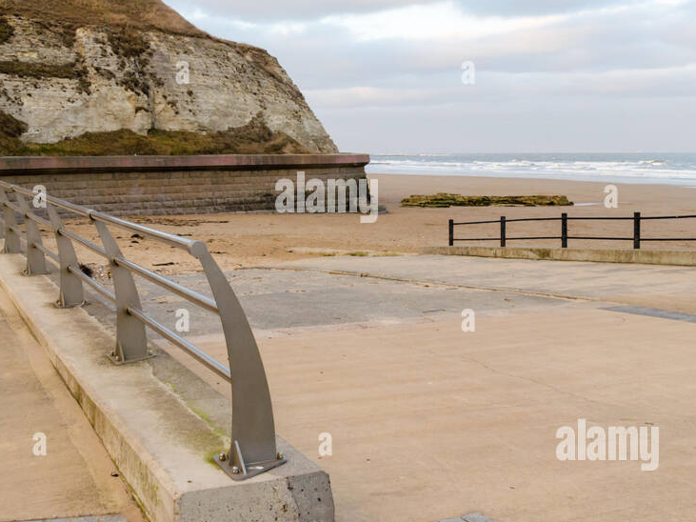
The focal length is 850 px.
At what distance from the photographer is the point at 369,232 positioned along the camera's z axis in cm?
2828

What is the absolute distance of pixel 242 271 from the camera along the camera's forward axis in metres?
13.0

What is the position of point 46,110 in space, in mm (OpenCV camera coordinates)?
(-15828, -7863, 44234)

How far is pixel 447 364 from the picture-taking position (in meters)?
6.29

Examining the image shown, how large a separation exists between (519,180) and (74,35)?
111 ft

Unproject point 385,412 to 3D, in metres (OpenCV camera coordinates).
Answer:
(0.22, 0.89, 5.07)

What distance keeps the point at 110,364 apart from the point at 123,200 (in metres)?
28.0

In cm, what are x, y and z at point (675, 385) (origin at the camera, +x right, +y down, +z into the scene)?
(214, 81, 565)

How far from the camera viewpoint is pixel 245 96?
52.7 meters

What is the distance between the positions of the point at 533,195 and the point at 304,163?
459 inches

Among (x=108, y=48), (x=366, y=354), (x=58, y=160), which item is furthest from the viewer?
(x=108, y=48)

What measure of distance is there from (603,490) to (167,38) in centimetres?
5132

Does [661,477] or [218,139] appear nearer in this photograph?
[661,477]

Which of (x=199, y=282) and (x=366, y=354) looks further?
(x=199, y=282)

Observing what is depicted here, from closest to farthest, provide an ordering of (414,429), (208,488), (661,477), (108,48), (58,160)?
1. (208,488)
2. (661,477)
3. (414,429)
4. (58,160)
5. (108,48)

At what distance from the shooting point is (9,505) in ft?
11.5

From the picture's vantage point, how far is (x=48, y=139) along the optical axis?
43806 mm

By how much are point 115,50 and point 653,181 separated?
3890cm

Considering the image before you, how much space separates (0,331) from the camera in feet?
22.8

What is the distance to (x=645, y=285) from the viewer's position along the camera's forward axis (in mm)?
11078

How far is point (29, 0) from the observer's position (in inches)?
1996

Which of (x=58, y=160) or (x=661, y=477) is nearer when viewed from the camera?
(x=661, y=477)

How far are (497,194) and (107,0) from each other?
28357 millimetres
